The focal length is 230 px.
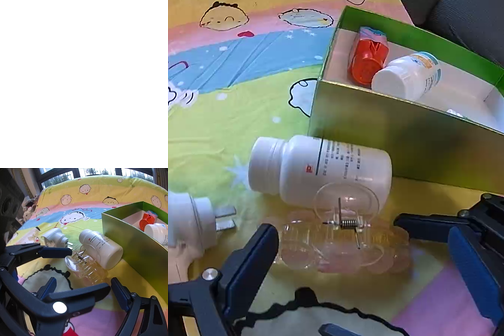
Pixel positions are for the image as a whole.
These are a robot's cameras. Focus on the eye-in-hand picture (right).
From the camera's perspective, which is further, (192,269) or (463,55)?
(463,55)

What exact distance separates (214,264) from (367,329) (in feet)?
0.32

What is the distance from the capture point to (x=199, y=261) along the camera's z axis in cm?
11.4

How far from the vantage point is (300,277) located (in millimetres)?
124

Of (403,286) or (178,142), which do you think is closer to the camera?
(403,286)

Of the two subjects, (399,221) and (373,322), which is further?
(399,221)

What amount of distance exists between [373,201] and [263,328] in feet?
0.33

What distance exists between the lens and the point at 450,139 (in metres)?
0.14

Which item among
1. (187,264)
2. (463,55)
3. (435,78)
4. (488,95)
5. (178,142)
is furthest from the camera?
(488,95)

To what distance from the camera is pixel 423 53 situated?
0.24 meters

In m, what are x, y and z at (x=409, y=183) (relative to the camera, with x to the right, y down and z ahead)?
(0.061, 0.013, 0.184)

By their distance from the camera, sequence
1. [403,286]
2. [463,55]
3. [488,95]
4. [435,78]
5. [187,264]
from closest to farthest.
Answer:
[187,264]
[403,286]
[435,78]
[463,55]
[488,95]

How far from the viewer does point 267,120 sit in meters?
0.19

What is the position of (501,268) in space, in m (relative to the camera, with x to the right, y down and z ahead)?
(0.063, 0.040, 0.066)

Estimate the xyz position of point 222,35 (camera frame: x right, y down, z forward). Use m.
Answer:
(-0.181, -0.199, 0.280)

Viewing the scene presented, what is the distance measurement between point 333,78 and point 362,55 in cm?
4.3

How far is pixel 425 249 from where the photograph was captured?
149 millimetres

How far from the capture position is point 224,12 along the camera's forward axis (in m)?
0.32

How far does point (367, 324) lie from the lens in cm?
11.2

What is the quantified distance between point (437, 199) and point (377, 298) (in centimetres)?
9.9

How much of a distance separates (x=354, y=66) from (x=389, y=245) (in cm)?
18.4

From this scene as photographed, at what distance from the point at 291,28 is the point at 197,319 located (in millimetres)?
388

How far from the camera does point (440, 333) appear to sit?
0.360ft
